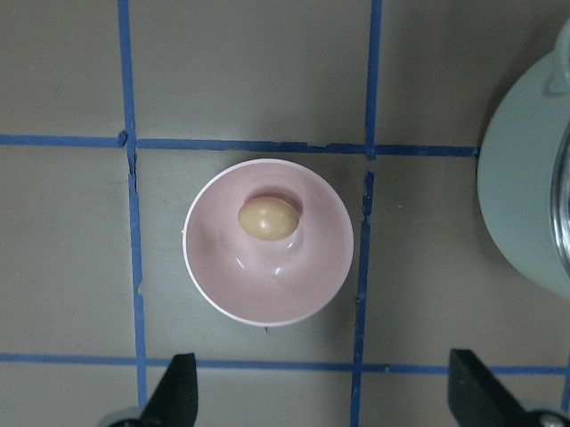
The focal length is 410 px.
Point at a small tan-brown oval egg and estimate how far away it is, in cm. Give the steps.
Position in the image: (268, 218)
Opposite edges: (238, 217), (297, 217)
Span in the image = 297 - 238 = 59 px
Physical span ≈ 5.6 cm
Depth = focal length · physical span / span in the image = 410 · 5.6 / 59 = 38.9 cm
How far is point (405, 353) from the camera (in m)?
0.452
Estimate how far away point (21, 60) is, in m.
0.392
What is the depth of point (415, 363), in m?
0.455
